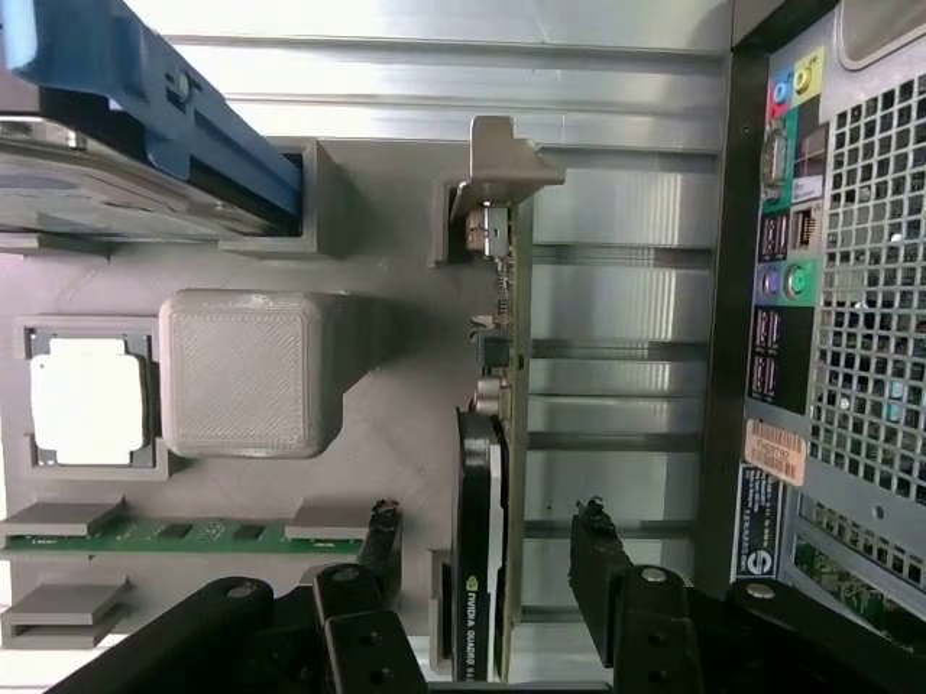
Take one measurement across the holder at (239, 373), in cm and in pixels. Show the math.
Physical span ≈ 2.8 cm
Edges: (263, 457), (267, 291)
Span in pixels = √((267 − 263)² + (457 − 291)²) = 166 px
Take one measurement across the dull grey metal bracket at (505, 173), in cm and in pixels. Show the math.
Physical span ≈ 1.8 cm
Edges: (470, 165), (553, 184)
Span in pixels = √((553 − 470)² + (184 − 165)²) = 85 px
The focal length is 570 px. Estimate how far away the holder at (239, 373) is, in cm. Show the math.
Distance = focal length × physical span ÷ span in pixels = 570 × 2.8 ÷ 166 = 9.6 cm
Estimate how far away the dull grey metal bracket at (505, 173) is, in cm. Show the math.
Distance = focal length × physical span ÷ span in pixels = 570 × 1.8 ÷ 85 = 12.1 cm
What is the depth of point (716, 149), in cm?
23.1
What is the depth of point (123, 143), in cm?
9.5
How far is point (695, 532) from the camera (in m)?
0.238
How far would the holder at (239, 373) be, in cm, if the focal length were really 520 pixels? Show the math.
Distance = focal length × physical span ÷ span in pixels = 520 × 2.8 ÷ 166 = 8.8 cm
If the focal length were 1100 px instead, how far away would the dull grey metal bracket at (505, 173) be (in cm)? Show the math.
Distance = focal length × physical span ÷ span in pixels = 1100 × 1.8 ÷ 85 = 23.3 cm
